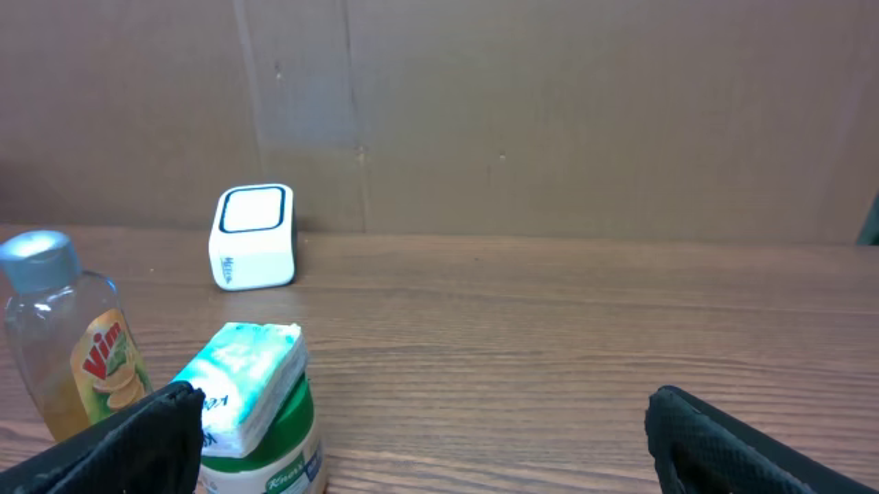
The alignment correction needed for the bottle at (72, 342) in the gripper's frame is 21 cm left and 8 cm down.
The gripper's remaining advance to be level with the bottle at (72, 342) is 13 cm.
